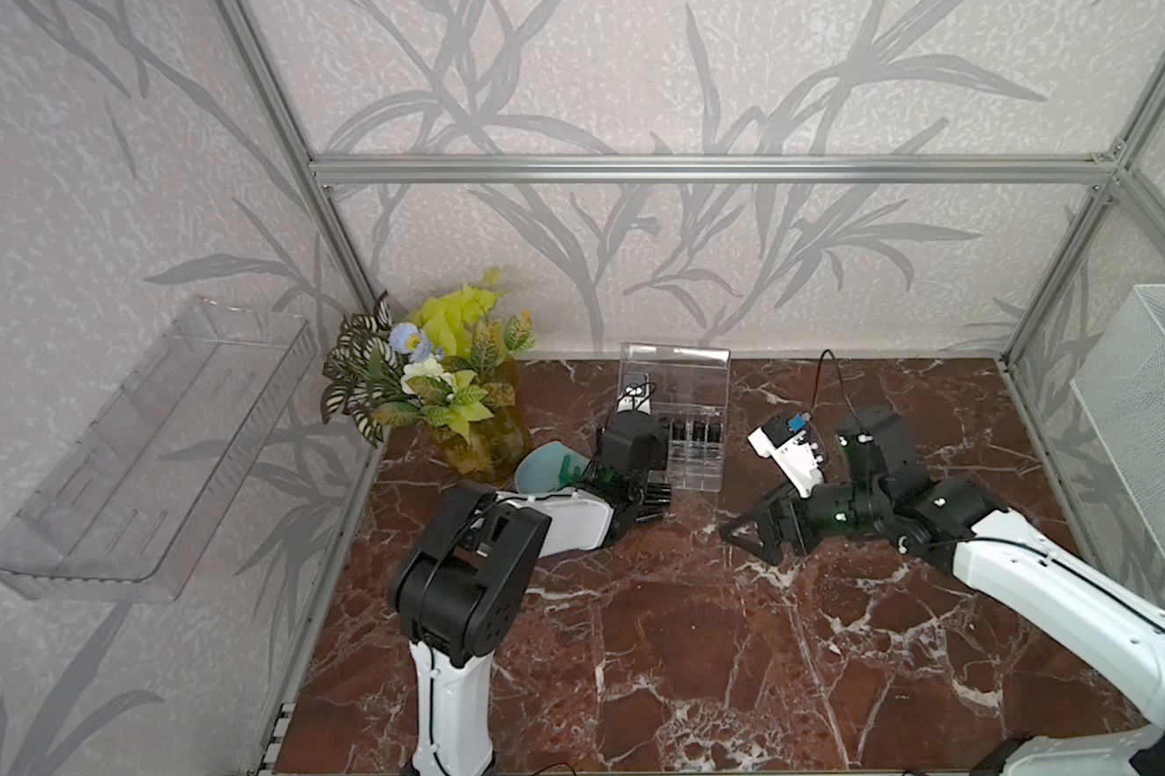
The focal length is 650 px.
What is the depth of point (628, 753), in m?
0.800
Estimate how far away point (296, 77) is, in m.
0.874
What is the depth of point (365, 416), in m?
0.845
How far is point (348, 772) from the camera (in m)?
0.789
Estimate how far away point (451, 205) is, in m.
1.032
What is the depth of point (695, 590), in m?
0.934
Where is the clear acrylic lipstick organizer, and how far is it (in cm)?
(693, 396), 117.2 cm
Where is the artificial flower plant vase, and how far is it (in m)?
(446, 365), 0.905 m
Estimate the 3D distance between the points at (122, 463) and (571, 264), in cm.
66.9
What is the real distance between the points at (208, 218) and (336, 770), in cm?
69.1
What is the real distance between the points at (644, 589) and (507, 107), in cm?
71.4
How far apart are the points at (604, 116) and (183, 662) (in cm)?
86.9
